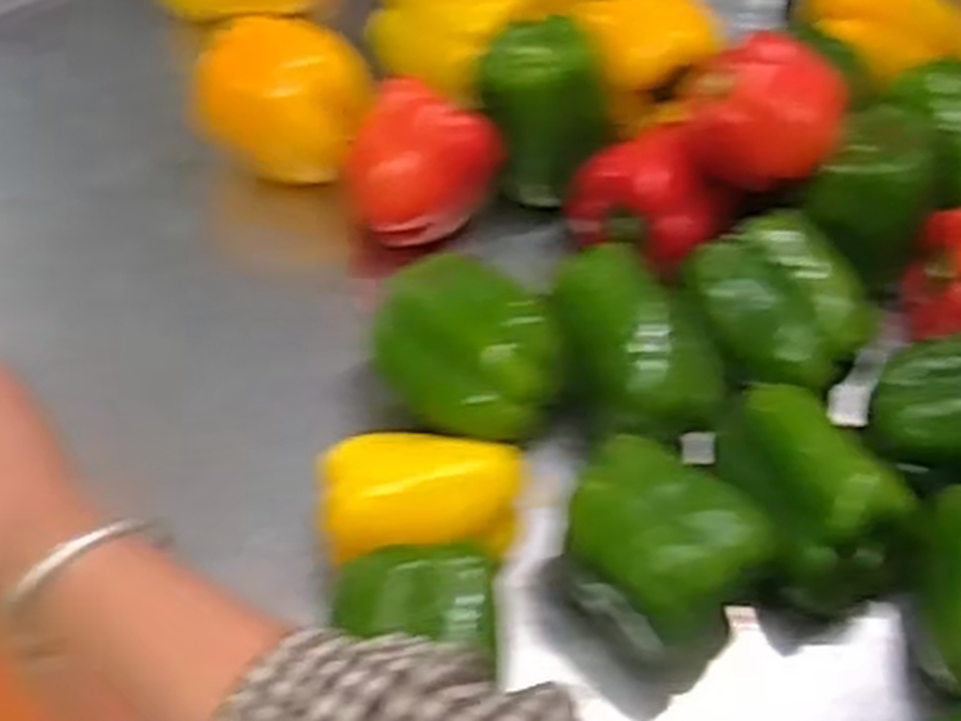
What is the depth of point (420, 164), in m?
0.68
